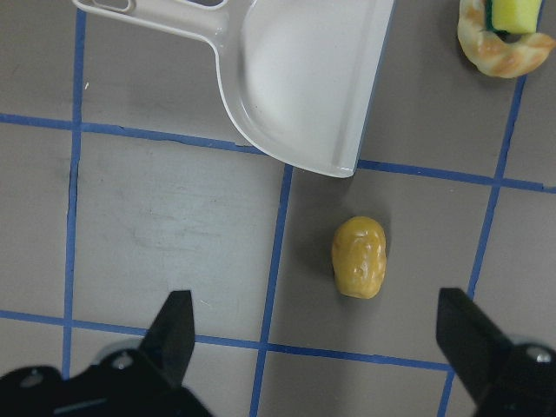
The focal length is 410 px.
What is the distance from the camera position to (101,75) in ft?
1.402

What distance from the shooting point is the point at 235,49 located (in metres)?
0.419

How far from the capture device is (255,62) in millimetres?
422

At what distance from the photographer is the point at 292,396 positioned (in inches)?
19.84

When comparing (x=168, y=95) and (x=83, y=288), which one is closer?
(x=168, y=95)

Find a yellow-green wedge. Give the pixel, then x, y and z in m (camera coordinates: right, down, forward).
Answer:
(516, 15), at (0.223, -0.184, 0.389)

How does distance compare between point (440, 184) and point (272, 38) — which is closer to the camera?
point (272, 38)

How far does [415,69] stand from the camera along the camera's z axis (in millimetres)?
437

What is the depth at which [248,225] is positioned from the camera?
0.463 metres

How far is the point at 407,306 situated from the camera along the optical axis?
1.597 feet

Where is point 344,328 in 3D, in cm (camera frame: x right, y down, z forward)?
(7.2, 14.7, 49.0)

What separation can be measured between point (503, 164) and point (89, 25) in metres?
0.471

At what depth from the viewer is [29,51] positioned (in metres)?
0.421

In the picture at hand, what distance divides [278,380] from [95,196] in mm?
307

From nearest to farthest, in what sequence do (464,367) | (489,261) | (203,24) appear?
(464,367)
(203,24)
(489,261)

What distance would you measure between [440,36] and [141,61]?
0.317 metres

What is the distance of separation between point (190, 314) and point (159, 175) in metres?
0.335

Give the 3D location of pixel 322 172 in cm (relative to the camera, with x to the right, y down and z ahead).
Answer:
(4.0, -3.6, 43.0)

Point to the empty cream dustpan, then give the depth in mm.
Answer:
(303, 78), 426 mm
